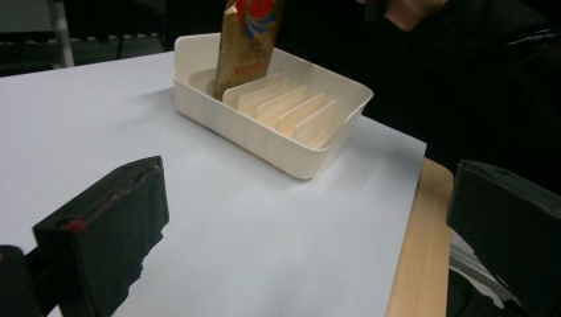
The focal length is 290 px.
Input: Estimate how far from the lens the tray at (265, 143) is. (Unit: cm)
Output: About 32.4 centimeters from the camera.
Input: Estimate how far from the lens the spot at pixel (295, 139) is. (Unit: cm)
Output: About 32.5 centimeters from the camera.
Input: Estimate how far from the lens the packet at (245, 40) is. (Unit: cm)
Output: About 32.8 centimeters from the camera.
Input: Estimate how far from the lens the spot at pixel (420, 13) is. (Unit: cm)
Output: About 31.4 centimeters from the camera.
